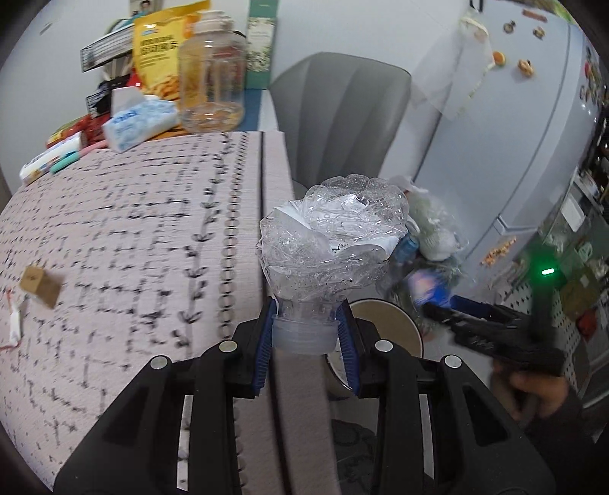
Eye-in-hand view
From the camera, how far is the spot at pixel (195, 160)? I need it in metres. ~0.286 metres.
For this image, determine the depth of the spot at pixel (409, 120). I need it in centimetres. ~82.9 centimetres.
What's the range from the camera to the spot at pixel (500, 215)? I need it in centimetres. ~59.9 centimetres.
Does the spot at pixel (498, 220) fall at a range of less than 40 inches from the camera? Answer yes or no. Yes.
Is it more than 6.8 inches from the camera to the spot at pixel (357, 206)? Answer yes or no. No.
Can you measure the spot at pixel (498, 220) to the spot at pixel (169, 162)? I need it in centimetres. ~93.5 centimetres.
